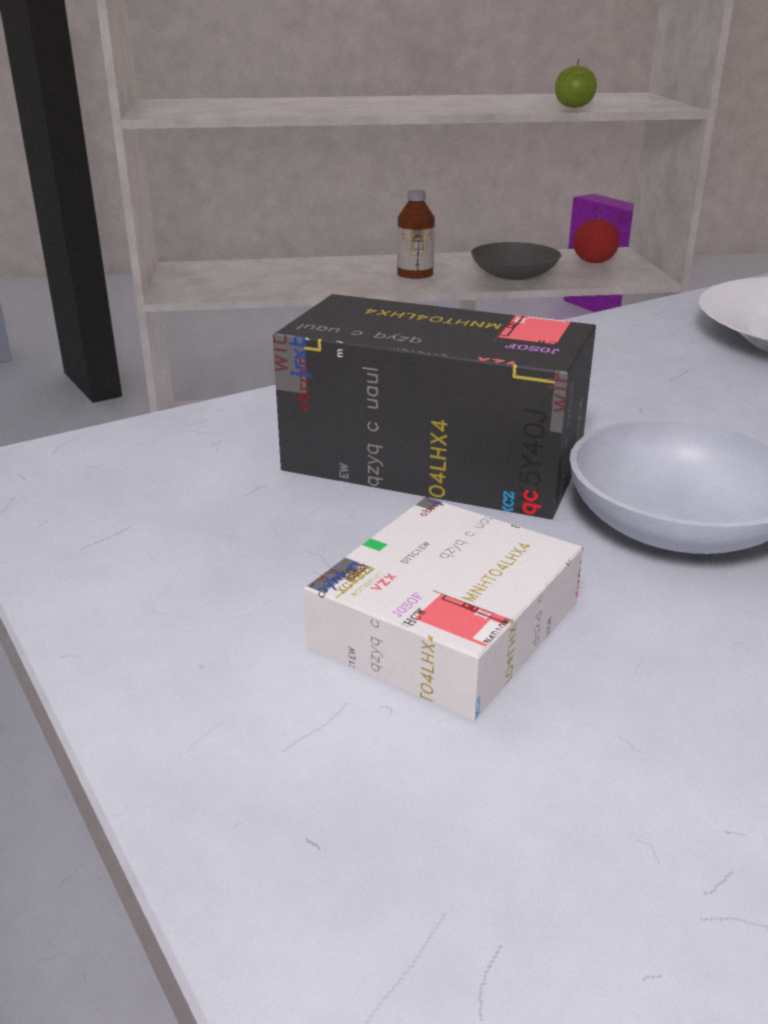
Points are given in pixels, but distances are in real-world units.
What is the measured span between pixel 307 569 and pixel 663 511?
166 mm

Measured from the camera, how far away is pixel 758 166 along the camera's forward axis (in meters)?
3.77

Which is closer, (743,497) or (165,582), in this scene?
(165,582)

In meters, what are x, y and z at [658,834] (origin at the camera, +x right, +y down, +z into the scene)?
(0.080, 0.094, 0.277)

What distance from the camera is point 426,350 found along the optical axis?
422mm

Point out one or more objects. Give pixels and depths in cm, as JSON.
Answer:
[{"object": "bowl", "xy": [676, 483], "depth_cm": 45.6}]

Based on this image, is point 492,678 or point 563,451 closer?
point 492,678

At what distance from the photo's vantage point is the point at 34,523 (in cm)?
43.3

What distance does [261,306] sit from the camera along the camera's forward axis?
5.014 feet

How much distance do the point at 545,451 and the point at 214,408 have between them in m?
0.21

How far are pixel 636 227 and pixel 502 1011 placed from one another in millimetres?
1736

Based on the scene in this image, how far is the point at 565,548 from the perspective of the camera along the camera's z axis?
0.36 metres

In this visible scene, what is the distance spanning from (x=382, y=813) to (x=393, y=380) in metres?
0.21

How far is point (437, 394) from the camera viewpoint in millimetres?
426

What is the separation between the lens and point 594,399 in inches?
21.98

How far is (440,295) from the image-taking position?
155.6 centimetres

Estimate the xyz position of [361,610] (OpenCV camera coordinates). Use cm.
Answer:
(-0.8, 3.4, 32.7)

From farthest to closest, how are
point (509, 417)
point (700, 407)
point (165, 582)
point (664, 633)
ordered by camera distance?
1. point (700, 407)
2. point (509, 417)
3. point (165, 582)
4. point (664, 633)
